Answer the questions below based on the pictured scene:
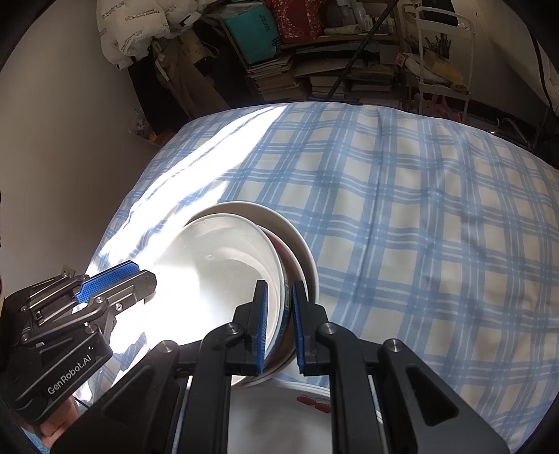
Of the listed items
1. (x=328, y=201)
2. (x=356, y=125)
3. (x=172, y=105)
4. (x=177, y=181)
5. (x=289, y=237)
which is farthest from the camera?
(x=172, y=105)

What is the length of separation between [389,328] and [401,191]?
130mm

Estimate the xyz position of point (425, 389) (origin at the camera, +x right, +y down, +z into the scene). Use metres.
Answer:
(0.047, 0.051, 0.043)

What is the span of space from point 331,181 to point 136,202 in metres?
0.355

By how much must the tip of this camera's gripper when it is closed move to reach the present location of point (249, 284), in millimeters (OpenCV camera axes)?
(-21, -1, 13)

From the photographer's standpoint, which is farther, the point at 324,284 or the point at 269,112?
the point at 269,112

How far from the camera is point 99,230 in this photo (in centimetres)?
88.6

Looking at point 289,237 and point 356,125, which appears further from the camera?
point 356,125

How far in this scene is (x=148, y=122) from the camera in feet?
2.758

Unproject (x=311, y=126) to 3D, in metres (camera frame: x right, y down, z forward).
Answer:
(0.046, -0.148, 0.275)

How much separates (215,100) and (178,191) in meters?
0.810

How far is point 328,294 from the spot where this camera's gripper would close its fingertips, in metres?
0.056

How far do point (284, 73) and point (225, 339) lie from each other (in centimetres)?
98.0

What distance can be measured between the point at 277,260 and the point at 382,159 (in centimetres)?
18.5

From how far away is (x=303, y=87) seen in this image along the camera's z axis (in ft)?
2.626

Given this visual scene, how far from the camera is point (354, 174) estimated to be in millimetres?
212

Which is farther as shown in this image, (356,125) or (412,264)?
(356,125)

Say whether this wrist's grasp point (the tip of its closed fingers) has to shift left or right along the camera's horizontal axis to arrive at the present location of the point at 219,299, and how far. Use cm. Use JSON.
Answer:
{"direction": "left", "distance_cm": 4.5}

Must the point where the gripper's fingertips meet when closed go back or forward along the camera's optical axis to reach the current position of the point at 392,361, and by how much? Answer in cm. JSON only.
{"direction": "back", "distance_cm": 7.4}

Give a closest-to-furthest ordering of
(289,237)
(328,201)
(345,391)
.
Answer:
(345,391) → (289,237) → (328,201)

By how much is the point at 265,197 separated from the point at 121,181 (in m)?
1.129

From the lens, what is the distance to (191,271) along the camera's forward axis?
14.8 centimetres

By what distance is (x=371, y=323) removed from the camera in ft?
0.472

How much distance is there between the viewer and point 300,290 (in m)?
0.105

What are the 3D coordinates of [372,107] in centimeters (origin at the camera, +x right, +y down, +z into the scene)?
(14.5, -19.1, 26.9)

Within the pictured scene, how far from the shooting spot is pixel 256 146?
0.293 metres

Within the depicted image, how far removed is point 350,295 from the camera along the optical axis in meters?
0.160
